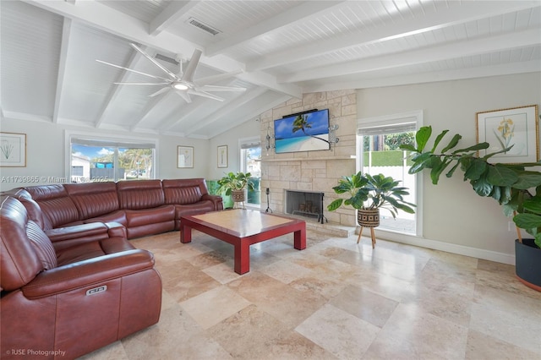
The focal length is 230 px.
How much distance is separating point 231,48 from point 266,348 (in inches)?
135

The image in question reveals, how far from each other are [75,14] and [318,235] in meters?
4.30

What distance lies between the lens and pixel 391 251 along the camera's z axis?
3.27m

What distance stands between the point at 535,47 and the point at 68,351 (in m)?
4.87

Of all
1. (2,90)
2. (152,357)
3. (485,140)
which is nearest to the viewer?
(152,357)

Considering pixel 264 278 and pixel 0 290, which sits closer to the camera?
pixel 0 290

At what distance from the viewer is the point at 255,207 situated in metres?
6.41

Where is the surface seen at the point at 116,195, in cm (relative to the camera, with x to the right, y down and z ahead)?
(-287, 29, 420)

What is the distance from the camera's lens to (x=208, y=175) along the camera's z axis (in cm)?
804

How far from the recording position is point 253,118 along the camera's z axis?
6234 millimetres

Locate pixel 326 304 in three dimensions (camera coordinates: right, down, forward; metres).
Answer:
(0.50, 1.10, 1.99)

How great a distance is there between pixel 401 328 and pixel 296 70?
12.6 ft

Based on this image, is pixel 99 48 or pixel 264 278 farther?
pixel 99 48

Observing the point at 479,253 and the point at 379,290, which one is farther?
the point at 479,253

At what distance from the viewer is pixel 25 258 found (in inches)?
48.6

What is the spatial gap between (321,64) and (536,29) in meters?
2.28

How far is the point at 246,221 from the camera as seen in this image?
130 inches

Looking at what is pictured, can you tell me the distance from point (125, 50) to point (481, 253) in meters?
5.70

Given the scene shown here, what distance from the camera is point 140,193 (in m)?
4.46

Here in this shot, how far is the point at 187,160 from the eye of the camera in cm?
748

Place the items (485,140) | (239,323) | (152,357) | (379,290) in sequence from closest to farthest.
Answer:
(152,357), (239,323), (379,290), (485,140)

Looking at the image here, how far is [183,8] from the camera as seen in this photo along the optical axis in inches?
88.4

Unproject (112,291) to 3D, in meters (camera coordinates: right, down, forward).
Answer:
(-1.01, 0.71, 1.44)
